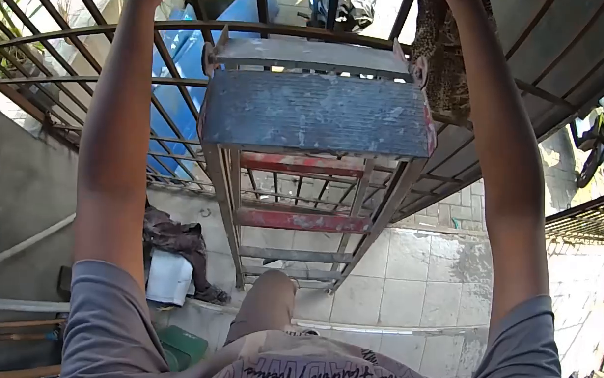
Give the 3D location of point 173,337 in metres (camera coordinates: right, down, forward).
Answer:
(-0.572, 0.723, 1.216)

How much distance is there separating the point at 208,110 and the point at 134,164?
0.113 m

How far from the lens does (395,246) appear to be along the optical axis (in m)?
1.716

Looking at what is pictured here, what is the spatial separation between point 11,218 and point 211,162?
1.017 meters

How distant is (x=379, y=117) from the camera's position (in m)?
0.361

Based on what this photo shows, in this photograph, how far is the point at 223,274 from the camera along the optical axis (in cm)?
157.2

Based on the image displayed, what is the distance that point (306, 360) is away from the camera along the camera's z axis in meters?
0.295

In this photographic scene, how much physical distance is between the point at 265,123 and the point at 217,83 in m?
0.085

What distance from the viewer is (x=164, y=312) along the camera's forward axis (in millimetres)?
1344

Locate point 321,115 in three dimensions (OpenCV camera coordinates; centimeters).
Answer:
(2.5, -8.8, 35.8)

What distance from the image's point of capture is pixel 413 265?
167.1cm

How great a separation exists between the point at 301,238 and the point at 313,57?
141.2 cm

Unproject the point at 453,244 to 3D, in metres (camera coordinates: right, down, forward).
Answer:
(0.979, 0.360, 1.736)

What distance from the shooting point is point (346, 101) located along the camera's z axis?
362mm

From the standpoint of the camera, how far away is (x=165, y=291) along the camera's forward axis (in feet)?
4.422

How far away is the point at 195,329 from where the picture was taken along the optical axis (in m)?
1.356

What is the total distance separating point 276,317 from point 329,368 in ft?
1.515
